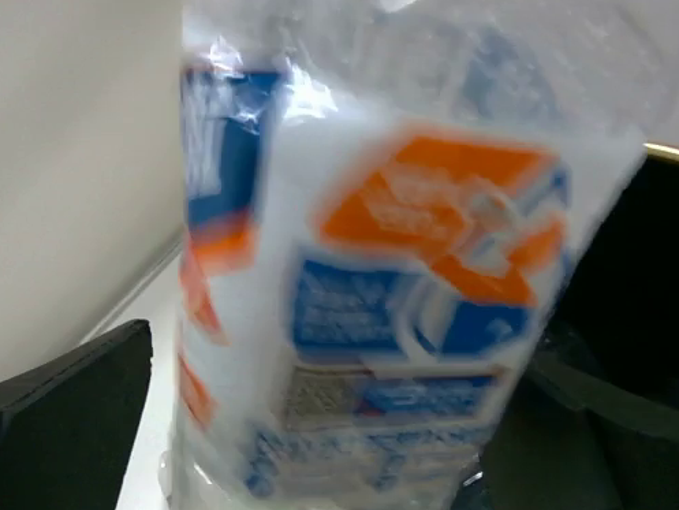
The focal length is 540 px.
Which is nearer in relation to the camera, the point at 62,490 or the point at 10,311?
the point at 62,490

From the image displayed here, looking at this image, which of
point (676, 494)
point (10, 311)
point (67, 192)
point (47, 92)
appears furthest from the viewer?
point (10, 311)

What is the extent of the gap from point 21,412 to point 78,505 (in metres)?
0.03

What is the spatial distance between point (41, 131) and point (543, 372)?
678mm

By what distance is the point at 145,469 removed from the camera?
0.63 metres

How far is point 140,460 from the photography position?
25.25 inches

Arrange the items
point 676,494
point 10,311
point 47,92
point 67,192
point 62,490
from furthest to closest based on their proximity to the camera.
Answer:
point 10,311 > point 67,192 > point 47,92 > point 62,490 > point 676,494

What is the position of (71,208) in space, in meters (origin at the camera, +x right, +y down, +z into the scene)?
(-0.357, -0.062, 0.707)

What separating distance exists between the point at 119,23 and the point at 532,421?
652 millimetres

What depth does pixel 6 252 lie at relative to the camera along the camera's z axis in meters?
0.69

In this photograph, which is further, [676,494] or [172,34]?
[172,34]

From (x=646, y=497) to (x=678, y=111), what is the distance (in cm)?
44.1

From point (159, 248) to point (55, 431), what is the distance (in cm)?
75.4

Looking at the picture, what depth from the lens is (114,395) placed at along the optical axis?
0.401 feet

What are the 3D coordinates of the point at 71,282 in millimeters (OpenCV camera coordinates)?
(-392, 40, 774)

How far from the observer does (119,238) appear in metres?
0.77

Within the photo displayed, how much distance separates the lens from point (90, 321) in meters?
0.83

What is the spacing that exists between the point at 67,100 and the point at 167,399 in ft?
1.24

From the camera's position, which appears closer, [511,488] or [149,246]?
[511,488]

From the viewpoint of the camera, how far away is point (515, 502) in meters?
0.11

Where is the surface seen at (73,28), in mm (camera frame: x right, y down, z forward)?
(-294, -250, 583)

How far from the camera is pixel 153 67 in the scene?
655 millimetres

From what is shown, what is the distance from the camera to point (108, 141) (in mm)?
679
